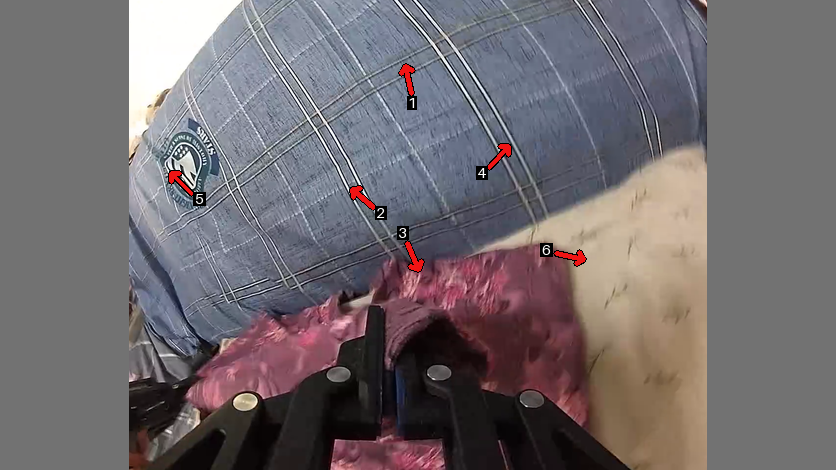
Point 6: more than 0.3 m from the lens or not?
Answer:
no
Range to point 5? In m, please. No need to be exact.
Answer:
0.35 m
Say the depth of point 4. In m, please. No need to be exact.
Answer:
0.26 m
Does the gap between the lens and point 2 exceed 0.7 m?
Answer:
no
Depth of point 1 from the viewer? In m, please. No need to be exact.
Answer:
0.25 m
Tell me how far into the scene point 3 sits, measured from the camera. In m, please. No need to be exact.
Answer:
0.32 m
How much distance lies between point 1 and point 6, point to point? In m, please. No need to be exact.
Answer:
0.23 m
